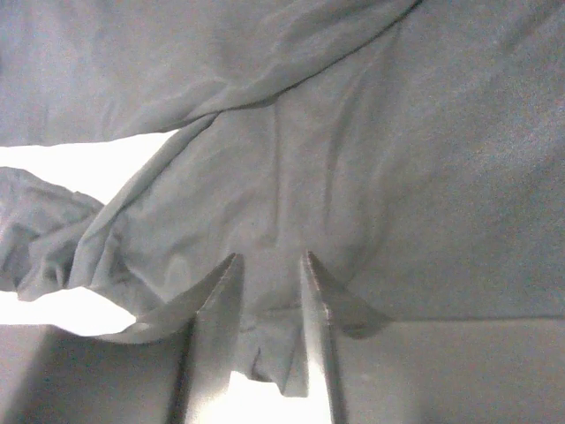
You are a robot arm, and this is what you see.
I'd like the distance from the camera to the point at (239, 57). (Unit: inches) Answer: It's about 8.6 inches away.
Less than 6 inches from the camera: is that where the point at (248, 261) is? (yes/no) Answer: No
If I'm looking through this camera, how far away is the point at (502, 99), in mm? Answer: 155 millimetres, roughly.
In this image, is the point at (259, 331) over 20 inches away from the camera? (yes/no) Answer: No
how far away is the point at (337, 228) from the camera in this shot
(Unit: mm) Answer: Looks like 202 millimetres.
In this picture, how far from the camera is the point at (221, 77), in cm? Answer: It's roughly 22.4 centimetres from the lens.
